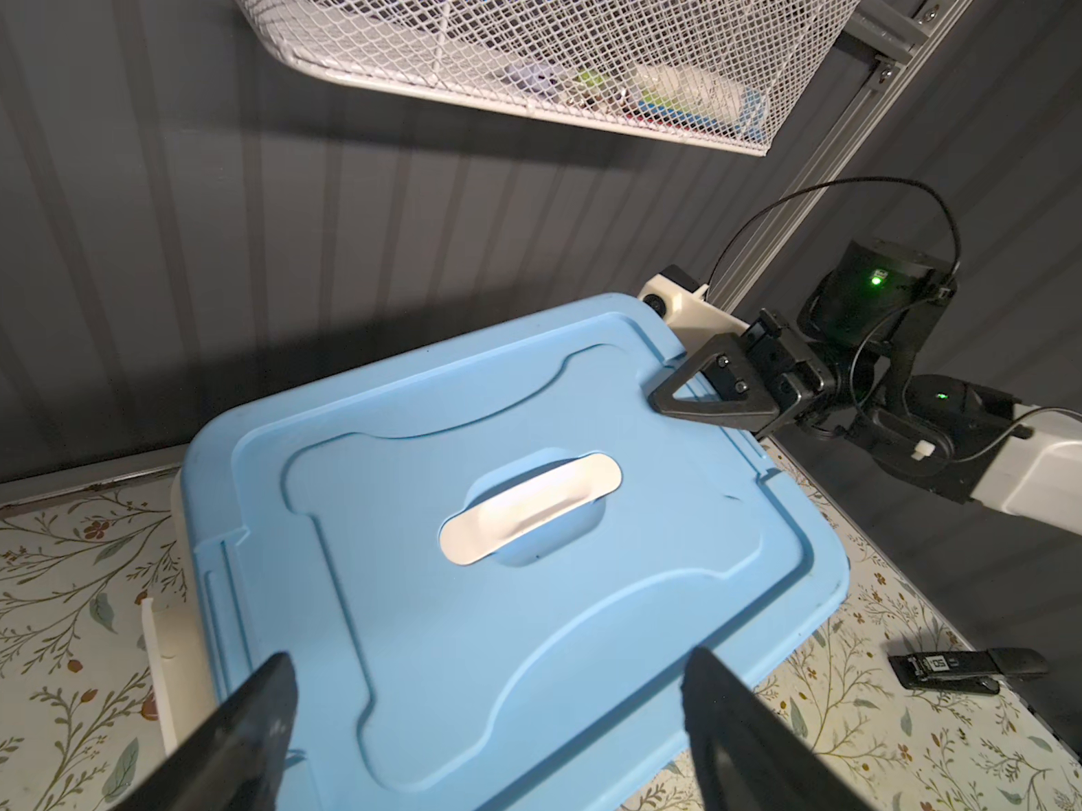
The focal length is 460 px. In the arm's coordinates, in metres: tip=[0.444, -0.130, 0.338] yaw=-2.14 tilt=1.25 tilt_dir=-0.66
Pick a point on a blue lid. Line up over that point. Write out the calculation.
Blue lid: pixel (489, 679)
Spot straight below the gripper: (396, 789)
Gap right in the picture ≈ 0.036 m
Gap up in the picture ≈ 0.038 m
Picture right, in the arm's axes = (cos(yaw), sin(yaw)) = (cos(-2.14), sin(-2.14)) = (-0.539, -0.842)
Picture up, in the arm's axes = (-sin(yaw), cos(yaw)) = (0.842, -0.539)
Move = gap right × picture right + gap up × picture up = 0.036 × (-0.539, -0.842) + 0.038 × (0.842, -0.539) = (0.013, -0.051) m
New position = tip + move = (0.444, -0.130) + (0.013, -0.051) = (0.457, -0.181) m
Length of the move = √(0.013² + (-0.051)²) = 0.053 m
Already lined up (within 0.02 m)? 0.053 ≥ 0.02, so no
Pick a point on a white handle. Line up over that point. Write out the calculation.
White handle: pixel (512, 513)
Spot straight below the gripper: (396, 789)
Gap right in the picture ≈ 0.046 m
Gap up in the picture ≈ 0.111 m
Picture right, in the arm's axes = (cos(yaw), sin(yaw)) = (cos(-2.14), sin(-2.14)) = (-0.539, -0.842)
Picture up, in the arm's axes = (-sin(yaw), cos(yaw)) = (0.842, -0.539)
Move = gap right × picture right + gap up × picture up = 0.046 × (-0.539, -0.842) + 0.111 × (0.842, -0.539) = (0.069, -0.099) m
New position = tip + move = (0.444, -0.130) + (0.069, -0.099) = (0.513, -0.229) m
Length of the move = √(0.069² + (-0.099)²) = 0.121 m
Already lined up (within 0.02 m)? 0.121 ≥ 0.02, so no
